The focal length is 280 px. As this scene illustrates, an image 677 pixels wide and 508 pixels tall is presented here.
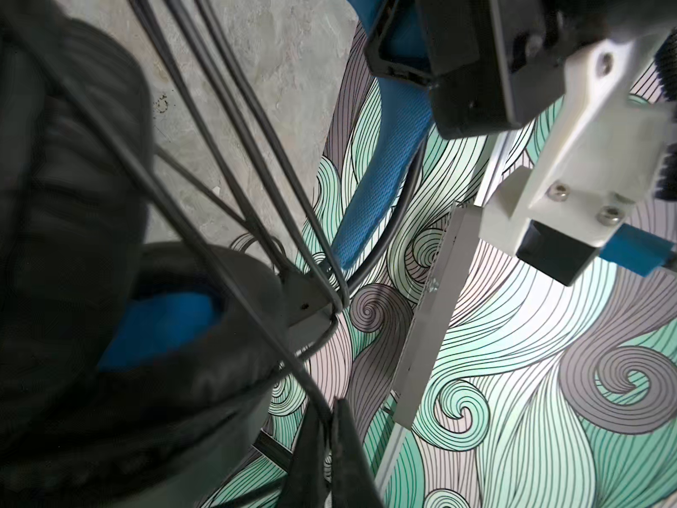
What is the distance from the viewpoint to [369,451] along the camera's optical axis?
2.356ft

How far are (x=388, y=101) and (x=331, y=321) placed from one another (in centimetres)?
11.2

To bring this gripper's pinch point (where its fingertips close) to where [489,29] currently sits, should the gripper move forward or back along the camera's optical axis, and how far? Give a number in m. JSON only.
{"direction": "back", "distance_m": 0.026}

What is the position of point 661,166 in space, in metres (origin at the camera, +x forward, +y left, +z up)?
(0.094, -0.102, 0.026)

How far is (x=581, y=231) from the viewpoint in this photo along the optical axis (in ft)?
0.371

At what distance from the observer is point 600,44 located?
0.080 m

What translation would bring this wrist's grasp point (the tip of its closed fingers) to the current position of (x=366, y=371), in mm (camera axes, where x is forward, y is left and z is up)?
(623, -73, -224)

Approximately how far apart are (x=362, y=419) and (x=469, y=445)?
239mm

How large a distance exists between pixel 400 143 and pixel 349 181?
58.6cm

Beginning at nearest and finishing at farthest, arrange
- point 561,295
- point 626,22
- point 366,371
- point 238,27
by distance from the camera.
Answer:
1. point 626,22
2. point 238,27
3. point 561,295
4. point 366,371

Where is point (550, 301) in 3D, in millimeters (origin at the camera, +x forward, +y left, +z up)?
(579, -414, -86)

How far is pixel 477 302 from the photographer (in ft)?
2.051

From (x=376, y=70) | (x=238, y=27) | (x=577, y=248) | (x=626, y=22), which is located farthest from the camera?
(x=238, y=27)

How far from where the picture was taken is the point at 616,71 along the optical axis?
8.6 centimetres

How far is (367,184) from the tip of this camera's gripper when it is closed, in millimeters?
106

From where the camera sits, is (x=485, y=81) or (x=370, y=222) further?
(x=370, y=222)

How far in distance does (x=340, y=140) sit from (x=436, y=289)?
426 millimetres

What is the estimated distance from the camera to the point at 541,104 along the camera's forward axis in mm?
82

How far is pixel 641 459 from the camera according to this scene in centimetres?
53.8

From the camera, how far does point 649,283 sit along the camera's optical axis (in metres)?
0.528

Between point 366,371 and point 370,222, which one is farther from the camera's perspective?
point 366,371

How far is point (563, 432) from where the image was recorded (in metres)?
0.578

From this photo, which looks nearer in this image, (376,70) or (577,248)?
(577,248)

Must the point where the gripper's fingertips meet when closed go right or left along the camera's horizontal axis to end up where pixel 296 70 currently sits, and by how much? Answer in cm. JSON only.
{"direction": "left", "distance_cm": 7.4}

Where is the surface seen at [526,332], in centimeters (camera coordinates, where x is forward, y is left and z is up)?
(59.5, -37.7, -14.7)

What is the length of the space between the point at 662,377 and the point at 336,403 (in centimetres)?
73.3

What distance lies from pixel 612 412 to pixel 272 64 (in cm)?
84.2
